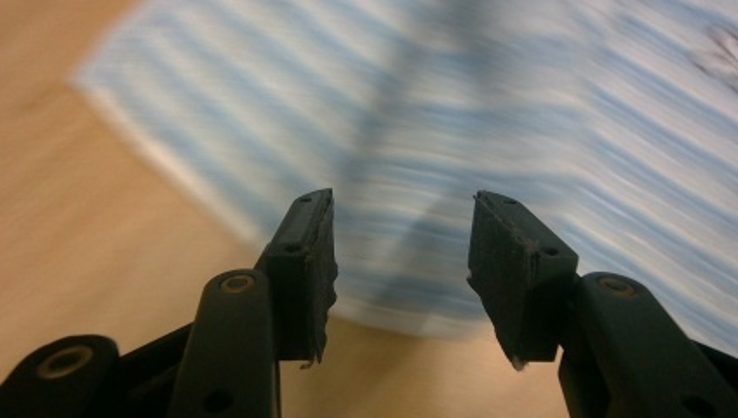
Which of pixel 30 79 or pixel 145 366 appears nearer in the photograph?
pixel 145 366

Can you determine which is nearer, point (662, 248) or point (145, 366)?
point (145, 366)

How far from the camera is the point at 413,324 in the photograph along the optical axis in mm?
146

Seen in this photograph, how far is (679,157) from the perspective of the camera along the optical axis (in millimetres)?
153

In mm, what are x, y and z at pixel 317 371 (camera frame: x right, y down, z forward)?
(-19, 63, 144)

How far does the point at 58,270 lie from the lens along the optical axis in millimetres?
155

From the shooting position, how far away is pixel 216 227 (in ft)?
0.511

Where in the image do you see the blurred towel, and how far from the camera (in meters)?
(453, 122), 0.159 meters

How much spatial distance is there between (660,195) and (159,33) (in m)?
0.231

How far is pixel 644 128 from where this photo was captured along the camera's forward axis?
15.6 centimetres

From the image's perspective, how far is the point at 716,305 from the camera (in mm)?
141

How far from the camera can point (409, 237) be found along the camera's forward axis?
151 millimetres

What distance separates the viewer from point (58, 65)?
17.5 cm

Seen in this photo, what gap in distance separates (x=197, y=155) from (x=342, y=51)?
0.079 metres

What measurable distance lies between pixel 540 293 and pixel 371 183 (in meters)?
0.091

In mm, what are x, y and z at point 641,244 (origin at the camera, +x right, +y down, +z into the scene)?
(108, 14, 147)

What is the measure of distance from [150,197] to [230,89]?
0.058m

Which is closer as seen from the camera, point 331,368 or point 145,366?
point 145,366
